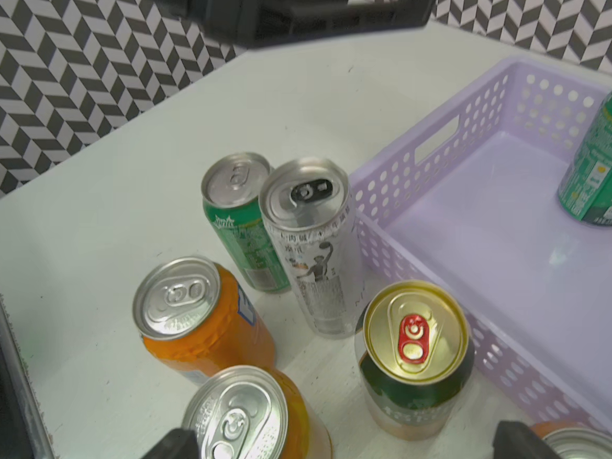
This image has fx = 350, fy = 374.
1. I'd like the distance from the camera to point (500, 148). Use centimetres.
38.6 centimetres
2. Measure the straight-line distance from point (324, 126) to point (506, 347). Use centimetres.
33.4 centimetres
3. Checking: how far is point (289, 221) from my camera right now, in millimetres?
194 millimetres
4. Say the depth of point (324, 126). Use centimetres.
46.0 centimetres
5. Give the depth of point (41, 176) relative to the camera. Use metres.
0.492 metres
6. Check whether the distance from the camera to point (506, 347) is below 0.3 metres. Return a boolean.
True
